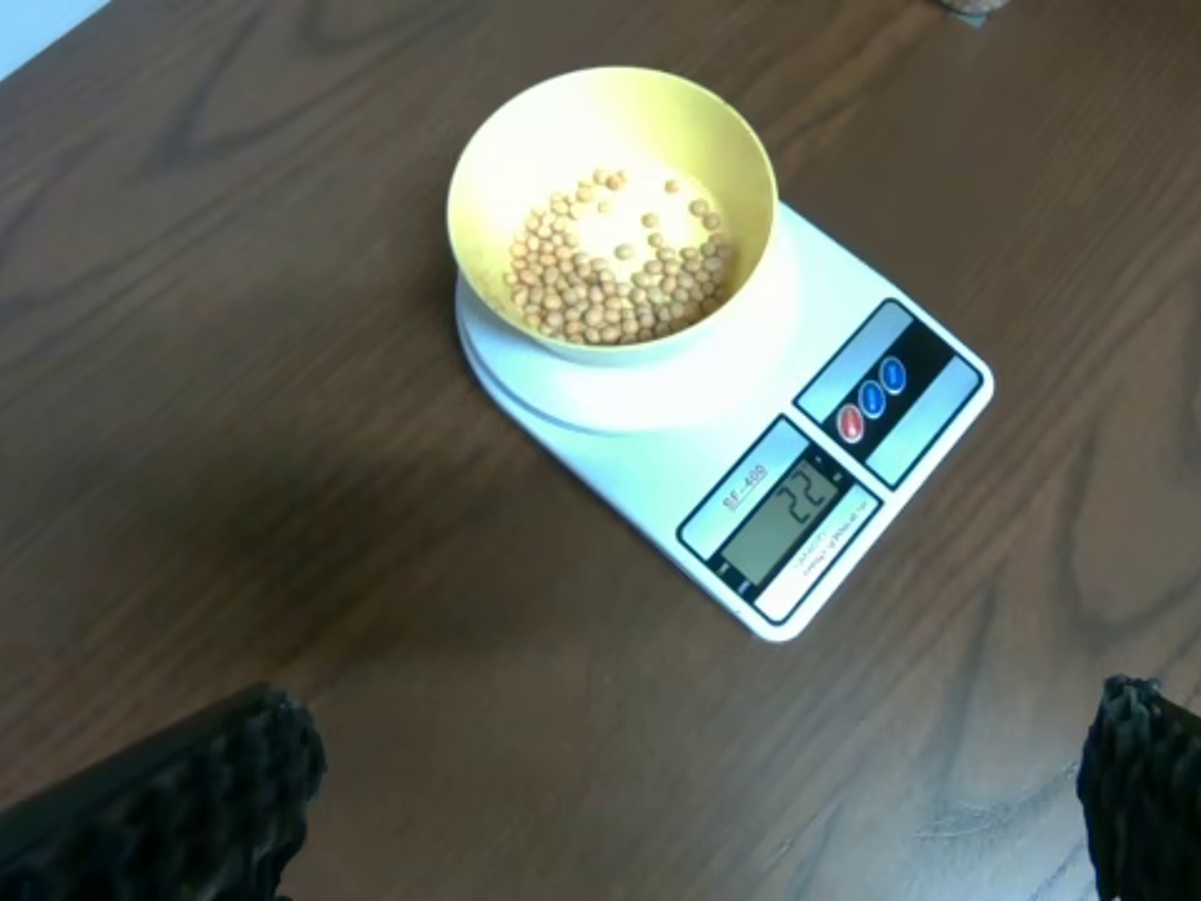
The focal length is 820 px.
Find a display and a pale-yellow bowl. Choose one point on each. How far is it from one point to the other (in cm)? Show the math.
Display: pixel (781, 521), depth ≈ 32.2 cm
Pale-yellow bowl: pixel (596, 116), depth ≈ 32.4 cm
Difference in the image plane ≈ 17.8 cm
Depth difference = 32.4 - 32.2 = 0.2 cm
Distance = sqrt(difference in the image plane^2 + depth difference^2) = sqrt(17.8^2 + 0.2^2) = 17.8 cm
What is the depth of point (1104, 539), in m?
0.341
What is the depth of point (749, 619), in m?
0.312
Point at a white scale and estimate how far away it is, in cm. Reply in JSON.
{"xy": [759, 446], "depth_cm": 32.9}
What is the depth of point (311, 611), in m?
0.326
